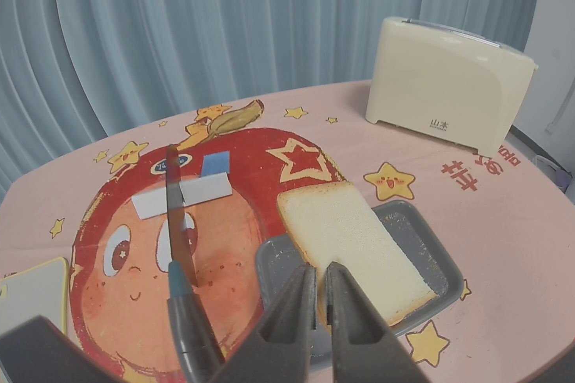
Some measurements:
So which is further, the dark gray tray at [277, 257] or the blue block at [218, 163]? blue block
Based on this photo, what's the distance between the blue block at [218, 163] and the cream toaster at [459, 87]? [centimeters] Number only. 33.6
